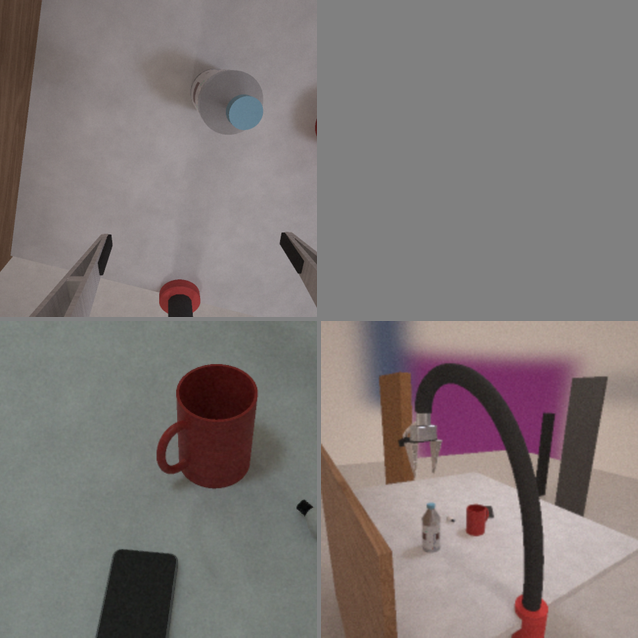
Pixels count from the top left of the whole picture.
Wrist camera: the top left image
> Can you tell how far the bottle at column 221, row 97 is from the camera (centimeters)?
That's 23.6 cm.
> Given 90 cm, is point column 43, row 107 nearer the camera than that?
yes
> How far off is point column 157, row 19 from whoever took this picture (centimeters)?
Its depth is about 34.7 cm.
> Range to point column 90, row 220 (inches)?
Around 18.7 in.
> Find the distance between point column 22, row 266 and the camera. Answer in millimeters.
It's about 1461 mm away.
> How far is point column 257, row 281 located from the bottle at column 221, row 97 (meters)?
Somewhere around 0.457 m.
